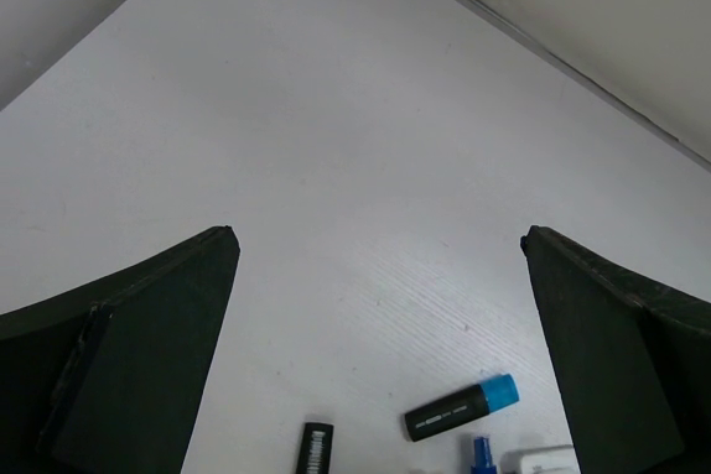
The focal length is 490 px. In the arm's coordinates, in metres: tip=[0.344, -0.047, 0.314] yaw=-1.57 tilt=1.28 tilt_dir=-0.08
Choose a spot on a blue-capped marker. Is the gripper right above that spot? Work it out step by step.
Blue-capped marker: at (493, 394)
Where the gripper would land: (301, 325)
Gap right in the image: about 0.172 m
Gap up in the image: about -0.056 m
Image right, in the arm's axes = (cos(yaw), sin(yaw)) = (cos(-1.57), sin(-1.57)) = (0.001, -1.000)
Image up, in the arm's axes = (-sin(yaw), cos(yaw)) = (1.000, 0.001)
Move = gap right * image right + gap up * image up = 0.172 * (0.001, -1.000) + (-0.056) * (1.000, 0.001) = (-0.056, -0.172) m
Goal = tip + move = (0.344, -0.047) + (-0.056, -0.172) = (0.288, -0.219) m
Length of the move = sqrt((-0.056)^2 + (-0.172)^2) = 0.181 m
Lined up (within 0.02 m)? 0.181 >= 0.02, so no
